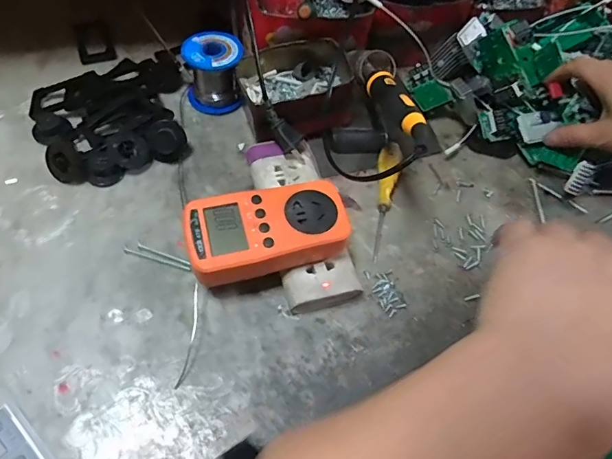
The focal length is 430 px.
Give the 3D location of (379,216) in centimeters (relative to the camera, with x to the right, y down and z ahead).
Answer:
(7.1, -1.2, 42.5)

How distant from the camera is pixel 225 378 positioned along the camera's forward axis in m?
0.327

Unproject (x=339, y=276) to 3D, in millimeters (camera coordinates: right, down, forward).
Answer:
(27, 39, 357)

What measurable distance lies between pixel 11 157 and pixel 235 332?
28.7 cm

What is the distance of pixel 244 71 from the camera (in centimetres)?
45.0

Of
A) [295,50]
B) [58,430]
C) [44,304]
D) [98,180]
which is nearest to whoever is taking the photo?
[58,430]

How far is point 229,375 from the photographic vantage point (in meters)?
0.328

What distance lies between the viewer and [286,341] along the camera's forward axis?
0.349 meters

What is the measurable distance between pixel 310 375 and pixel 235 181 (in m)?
0.201

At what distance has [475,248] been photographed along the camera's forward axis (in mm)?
422

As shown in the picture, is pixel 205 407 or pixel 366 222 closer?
pixel 205 407

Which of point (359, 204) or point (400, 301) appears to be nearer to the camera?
point (400, 301)

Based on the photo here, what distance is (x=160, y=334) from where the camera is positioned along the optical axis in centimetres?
33.8

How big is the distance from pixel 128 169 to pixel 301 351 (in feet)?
0.787

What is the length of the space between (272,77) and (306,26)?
0.062 metres

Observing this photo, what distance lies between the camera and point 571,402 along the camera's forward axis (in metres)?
0.169

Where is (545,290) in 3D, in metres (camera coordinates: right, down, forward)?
(0.102, 0.026, 0.194)

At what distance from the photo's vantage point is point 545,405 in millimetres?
170

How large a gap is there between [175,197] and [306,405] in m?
0.223

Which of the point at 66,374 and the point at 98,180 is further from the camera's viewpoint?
the point at 98,180

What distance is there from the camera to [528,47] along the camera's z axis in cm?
49.2

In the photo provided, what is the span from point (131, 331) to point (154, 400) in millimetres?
59

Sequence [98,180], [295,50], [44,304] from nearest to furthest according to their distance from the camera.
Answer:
1. [44,304]
2. [98,180]
3. [295,50]
